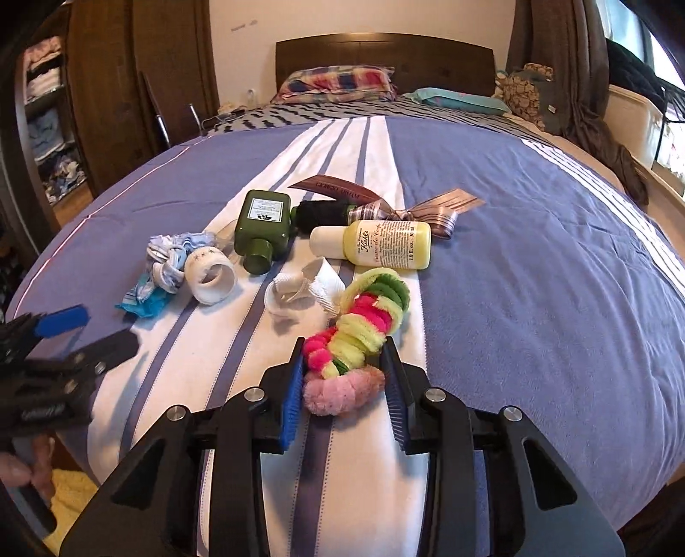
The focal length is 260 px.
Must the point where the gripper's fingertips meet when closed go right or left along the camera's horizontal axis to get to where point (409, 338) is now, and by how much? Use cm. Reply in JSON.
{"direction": "right", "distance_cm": 3.3}

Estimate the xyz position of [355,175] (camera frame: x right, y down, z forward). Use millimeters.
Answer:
(16, -133, 309)

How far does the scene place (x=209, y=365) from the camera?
0.13m

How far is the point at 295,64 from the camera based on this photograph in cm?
130.3

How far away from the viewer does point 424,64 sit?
3.923 feet

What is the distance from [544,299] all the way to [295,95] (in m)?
1.51

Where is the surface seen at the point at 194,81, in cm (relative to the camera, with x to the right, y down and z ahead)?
(-106.0, -143.7, 125.4)

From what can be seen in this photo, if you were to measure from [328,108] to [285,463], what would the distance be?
129.5 centimetres

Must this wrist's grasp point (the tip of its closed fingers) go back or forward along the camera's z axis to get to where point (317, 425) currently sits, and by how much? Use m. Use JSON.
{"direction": "back", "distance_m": 0.028}

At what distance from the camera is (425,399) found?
73 millimetres

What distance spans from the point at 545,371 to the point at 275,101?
158.3cm

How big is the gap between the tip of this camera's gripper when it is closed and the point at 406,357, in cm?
3.1

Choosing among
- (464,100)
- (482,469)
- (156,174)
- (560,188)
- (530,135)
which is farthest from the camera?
(464,100)

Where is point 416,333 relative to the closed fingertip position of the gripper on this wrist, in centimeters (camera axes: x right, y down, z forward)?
(3.8, -1.0, 0.3)

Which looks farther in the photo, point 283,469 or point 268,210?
point 268,210

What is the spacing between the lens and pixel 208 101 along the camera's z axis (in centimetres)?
147.7

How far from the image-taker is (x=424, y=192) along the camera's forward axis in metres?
0.26

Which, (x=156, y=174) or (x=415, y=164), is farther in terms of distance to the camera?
(x=156, y=174)

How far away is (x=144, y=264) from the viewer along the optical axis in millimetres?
208

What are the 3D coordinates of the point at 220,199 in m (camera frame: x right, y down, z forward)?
(-0.153, -0.104, 0.296)

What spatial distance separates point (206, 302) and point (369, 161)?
0.29 m

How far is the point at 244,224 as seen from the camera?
182 millimetres

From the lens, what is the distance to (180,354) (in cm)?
13.3

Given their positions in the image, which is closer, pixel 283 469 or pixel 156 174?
pixel 283 469

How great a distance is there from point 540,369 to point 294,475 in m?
0.13

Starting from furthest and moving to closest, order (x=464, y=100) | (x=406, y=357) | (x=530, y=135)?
(x=464, y=100) > (x=530, y=135) > (x=406, y=357)

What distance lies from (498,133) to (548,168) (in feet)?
0.93
